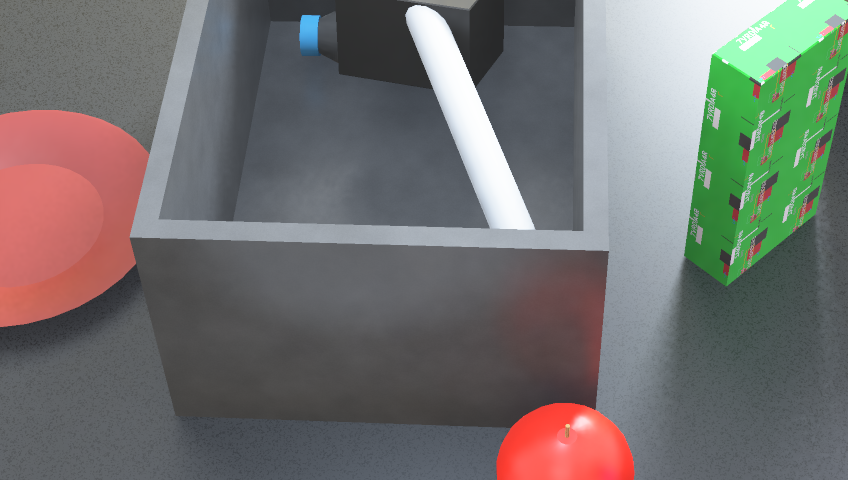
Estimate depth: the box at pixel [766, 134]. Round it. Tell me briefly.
The camera is 97 centimetres from the box at pixel [766, 134].
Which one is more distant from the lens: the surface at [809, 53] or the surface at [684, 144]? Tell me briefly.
That would be the surface at [684, 144].
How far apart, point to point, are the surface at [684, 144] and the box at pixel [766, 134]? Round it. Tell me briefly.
Close to 18 centimetres.
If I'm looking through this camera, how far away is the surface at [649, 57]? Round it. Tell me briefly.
The depth is 121 centimetres.
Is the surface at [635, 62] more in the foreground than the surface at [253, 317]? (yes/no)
no
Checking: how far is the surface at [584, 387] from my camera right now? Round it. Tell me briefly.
The camera is 96 centimetres from the surface at [584, 387].
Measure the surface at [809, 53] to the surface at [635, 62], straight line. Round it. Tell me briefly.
I get 27 centimetres.
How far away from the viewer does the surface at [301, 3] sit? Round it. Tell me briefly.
About 123 centimetres.
